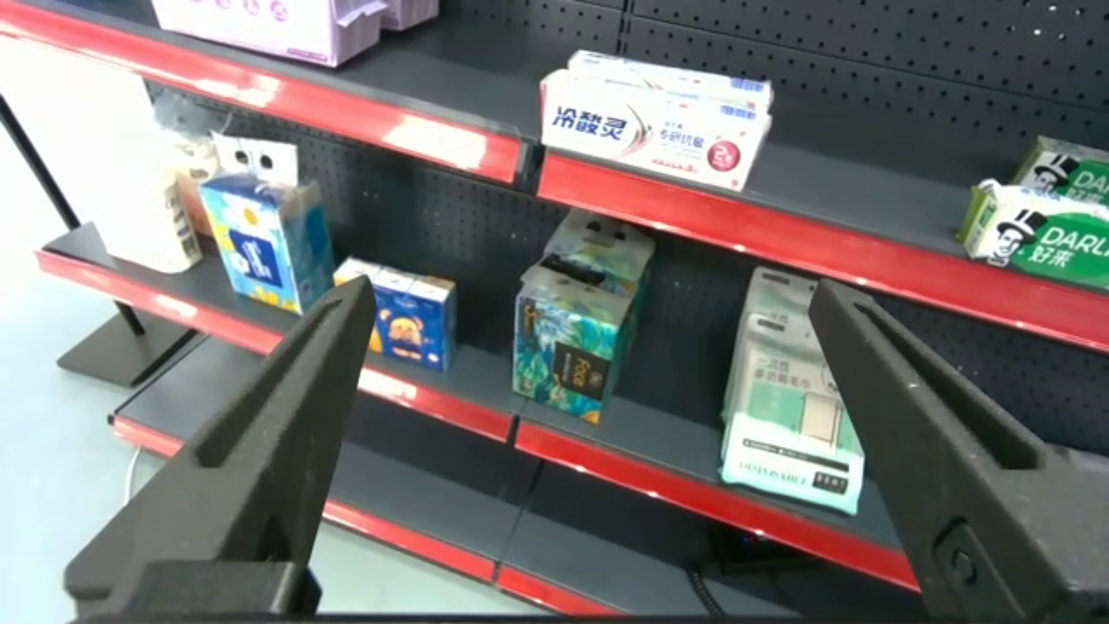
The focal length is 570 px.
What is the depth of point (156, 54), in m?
0.571
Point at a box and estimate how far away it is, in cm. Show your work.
Location: (314, 32)
Opposite edges: (186, 33), (378, 33)
Apparent span = 378 - 186 = 192 px
Actual span: about 19.1 cm
Distance = focal length * actual span / apparent span = 570 * 19.1 / 192 = 56.7 cm
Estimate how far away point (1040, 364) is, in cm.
81.7
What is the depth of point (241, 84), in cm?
56.0
